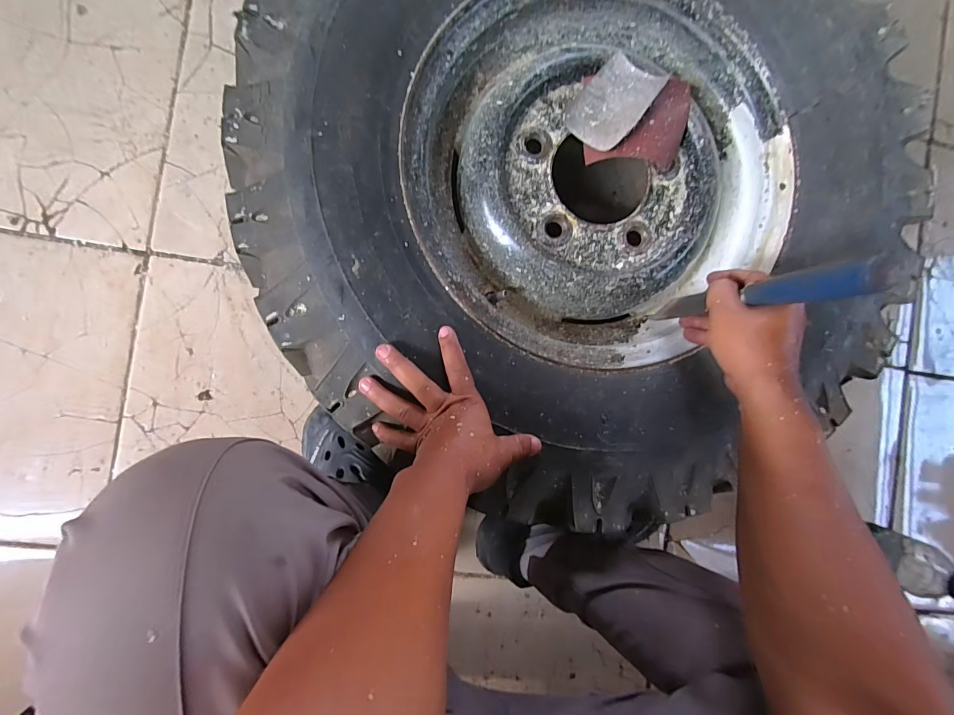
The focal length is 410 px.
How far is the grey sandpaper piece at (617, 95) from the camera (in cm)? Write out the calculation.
Opposite edges: (638, 67), (582, 142)
Actual size ≈ 10.2 cm
Apparent size = √((638 - 582)² + (142 - 67)²) = 94 px
Distance = focal length · actual size / apparent size = 410 · 10.2 / 94 = 44.5 cm
